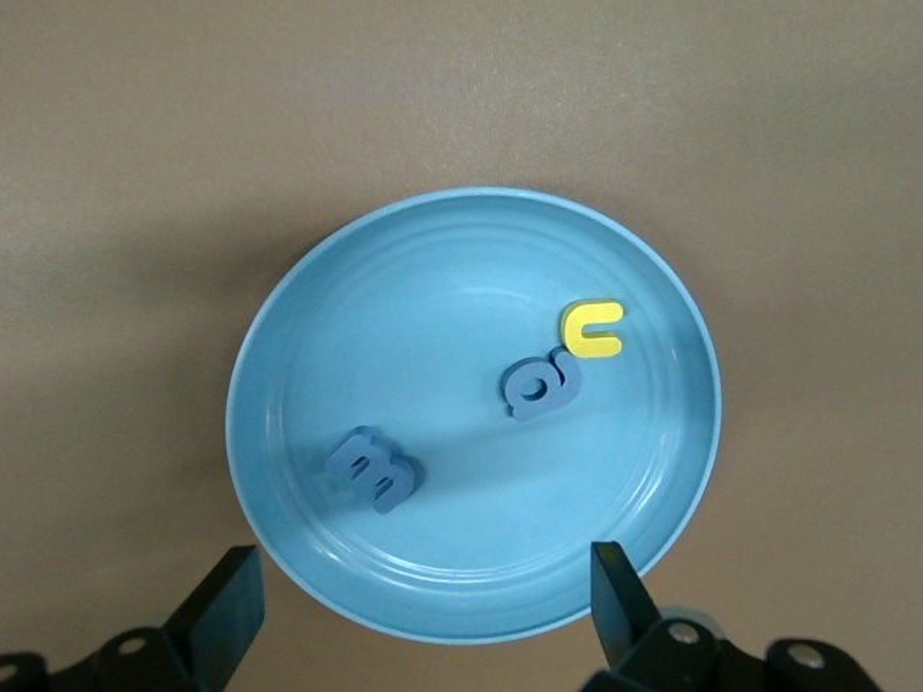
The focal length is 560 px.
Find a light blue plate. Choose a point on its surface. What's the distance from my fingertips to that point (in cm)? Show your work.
Where the fingertips would meet: at (428, 551), depth ~ 16.4 cm
Light blue plate: at (290, 362), depth ~ 21.8 cm
Ahead = object depth - fingertip depth = 21.8 - 16.4 = 5.4 cm
Right of the fingertips ~ -5.7 cm
Down from the fingertips ~ -5.4 cm
Distance = sqrt(ahead**2 + right**2 + down**2) = sqrt(5.4**2 + (-5.7)**2 + (-5.4)**2) = 9.5 cm
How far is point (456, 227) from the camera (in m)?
0.210
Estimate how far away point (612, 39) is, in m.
0.204
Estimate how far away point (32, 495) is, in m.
0.235
